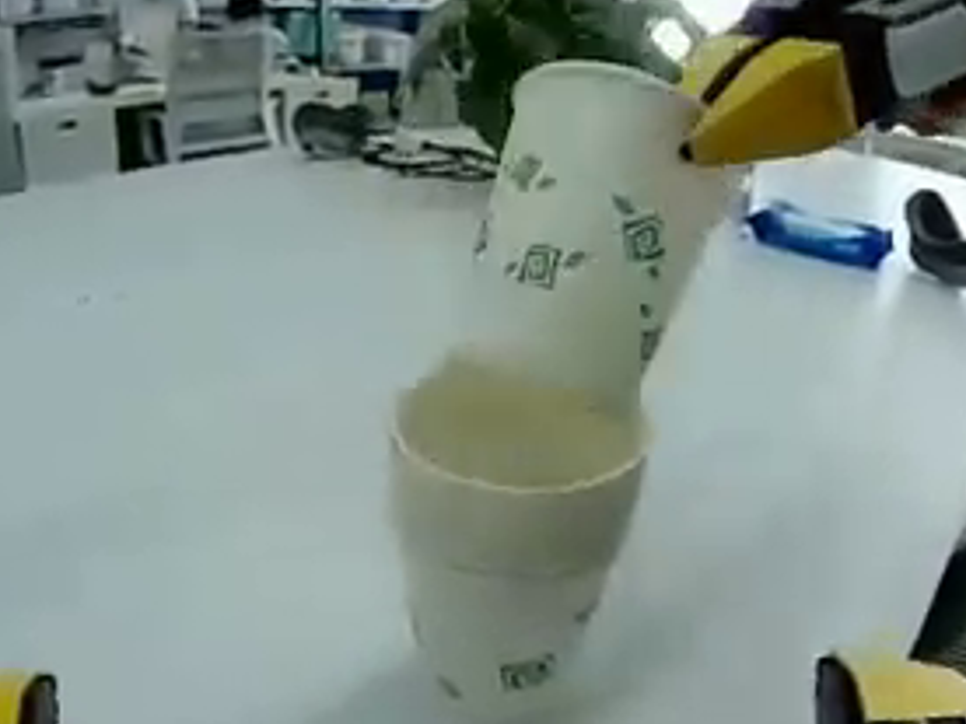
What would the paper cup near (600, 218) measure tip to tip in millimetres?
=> 80 mm
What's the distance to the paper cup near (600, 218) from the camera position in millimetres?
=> 175 mm
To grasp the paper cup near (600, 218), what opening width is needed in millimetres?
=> 57 mm
